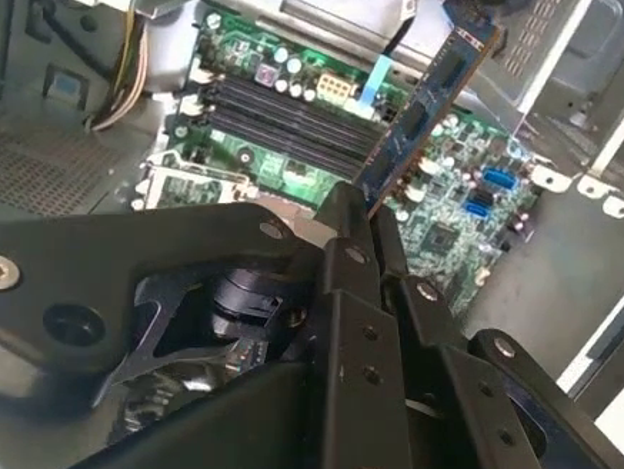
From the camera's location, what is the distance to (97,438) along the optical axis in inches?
2.72

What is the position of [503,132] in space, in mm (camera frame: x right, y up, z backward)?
(123, 66, -357)

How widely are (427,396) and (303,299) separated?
3.1 centimetres

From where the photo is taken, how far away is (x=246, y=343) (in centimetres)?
11.0

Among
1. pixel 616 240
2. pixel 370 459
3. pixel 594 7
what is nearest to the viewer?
pixel 370 459

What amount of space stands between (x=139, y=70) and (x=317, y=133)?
11.5 centimetres

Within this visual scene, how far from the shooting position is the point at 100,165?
12.59 inches

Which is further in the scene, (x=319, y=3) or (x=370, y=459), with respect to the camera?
(x=319, y=3)

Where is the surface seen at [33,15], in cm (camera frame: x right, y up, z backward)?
(-16.6, 13.1, -34.3)

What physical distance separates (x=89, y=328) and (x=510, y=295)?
1.137 ft

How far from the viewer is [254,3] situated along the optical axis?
334 mm

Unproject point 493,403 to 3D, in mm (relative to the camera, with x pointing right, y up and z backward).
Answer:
(28, -26, -86)

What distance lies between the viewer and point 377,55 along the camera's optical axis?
1.143ft

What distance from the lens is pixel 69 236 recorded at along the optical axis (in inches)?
3.25

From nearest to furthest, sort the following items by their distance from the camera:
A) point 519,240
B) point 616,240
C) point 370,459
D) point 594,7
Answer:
point 370,459 < point 616,240 < point 594,7 < point 519,240

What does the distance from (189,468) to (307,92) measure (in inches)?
11.68

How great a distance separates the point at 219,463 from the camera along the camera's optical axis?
2.58 inches

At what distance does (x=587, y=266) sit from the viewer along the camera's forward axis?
0.30 metres

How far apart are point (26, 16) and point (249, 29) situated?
0.442ft

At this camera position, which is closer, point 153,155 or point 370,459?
point 370,459

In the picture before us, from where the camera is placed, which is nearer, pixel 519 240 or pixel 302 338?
pixel 302 338

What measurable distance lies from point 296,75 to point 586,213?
0.627 feet

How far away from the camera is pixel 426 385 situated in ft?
0.31
